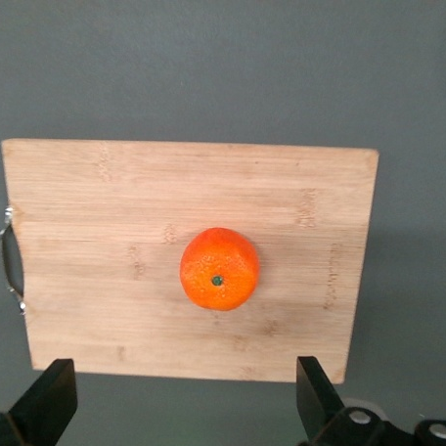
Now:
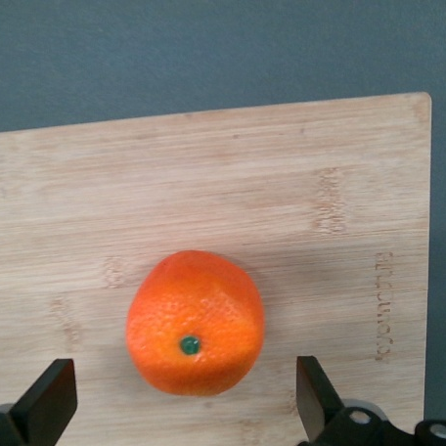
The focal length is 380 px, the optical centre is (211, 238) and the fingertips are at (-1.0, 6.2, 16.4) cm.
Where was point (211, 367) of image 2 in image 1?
[227, 293]
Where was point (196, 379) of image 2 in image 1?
[217, 299]
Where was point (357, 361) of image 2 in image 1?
[312, 307]
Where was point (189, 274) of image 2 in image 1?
[221, 242]
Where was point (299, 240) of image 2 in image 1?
[286, 229]
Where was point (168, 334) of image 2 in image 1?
[206, 273]
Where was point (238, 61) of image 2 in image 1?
[263, 113]
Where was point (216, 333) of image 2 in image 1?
[232, 276]
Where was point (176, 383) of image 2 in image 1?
[206, 300]
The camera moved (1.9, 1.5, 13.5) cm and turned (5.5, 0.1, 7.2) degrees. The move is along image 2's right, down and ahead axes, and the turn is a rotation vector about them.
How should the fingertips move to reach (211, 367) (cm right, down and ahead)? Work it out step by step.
Same point in image 1: (227, 293)
Lens distortion: small
With the camera's turn undone = (227, 293) rotated by (-5.5, -0.1, -7.2) degrees = (236, 328)
Shift in y = 328 - 367 = -39 px
Pixels from centre = 328 - 238 = 90 px
Depth = (focal length * move down - pixels from centre * move ahead) / shift = (380 * 1.5 - 90 * 13.5) / (-39) = (570 - 1215) / (-39) = -645 / (-39) = 16.5 cm
Right of the camera = (x - centre x) * depth / focal length = (211 - 211) * 16.5 / 380 = 0.0 cm
Down from the camera = (y - centre y) * depth / focal length = (367 - 238) * 16.5 / 380 = 5.6 cm
Offset = (right, down, depth) - fingertips = (0.0, 5.6, 16.5) - (-1.0, 6.2, 16.4) = (1.0, -0.6, 0.1) cm
Between the fingers? yes
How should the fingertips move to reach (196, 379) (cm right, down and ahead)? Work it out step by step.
Same point in image 1: (217, 299)
Lens distortion: small
With the camera's turn undone = (217, 299) rotated by (-5.5, -0.1, -7.2) degrees = (227, 336)
Shift in y = 336 - 379 = -43 px
Pixels from centre = 336 - 238 = 98 px
Depth = (focal length * move down - pixels from centre * move ahead) / shift = (380 * 1.5 - 98 * 13.5) / (-43) = (570 - 1323) / (-43) = -753 / (-43) = 17.5 cm
Right of the camera = (x - centre x) * depth / focal length = (196 - 211) * 17.5 / 380 = -0.7 cm
Down from the camera = (y - centre y) * depth / focal length = (379 - 238) * 17.5 / 380 = 6.5 cm
Offset = (right, down, depth) - fingertips = (-0.7, 6.5, 17.5) - (-1.0, 6.2, 16.4) = (0.3, 0.3, 1.1) cm
Between the fingers? maybe
